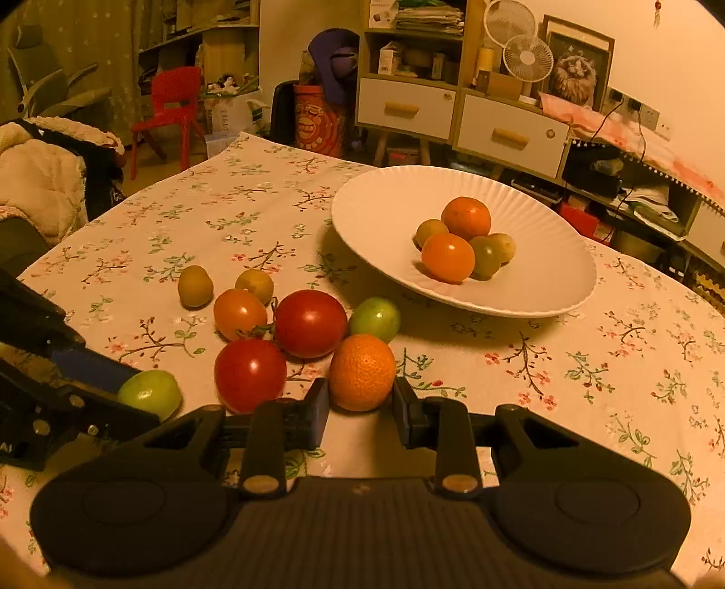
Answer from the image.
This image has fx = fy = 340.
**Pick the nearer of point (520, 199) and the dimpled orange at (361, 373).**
The dimpled orange at (361, 373) is in front.

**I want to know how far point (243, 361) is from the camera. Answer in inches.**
I'd say 5.9 in.

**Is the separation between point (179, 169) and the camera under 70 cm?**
no

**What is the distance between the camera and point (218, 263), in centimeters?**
Somewhere near 24.7 cm.

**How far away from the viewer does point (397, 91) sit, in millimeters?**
Looks like 1009 mm.

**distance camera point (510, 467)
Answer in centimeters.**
Close to 6.6 cm.

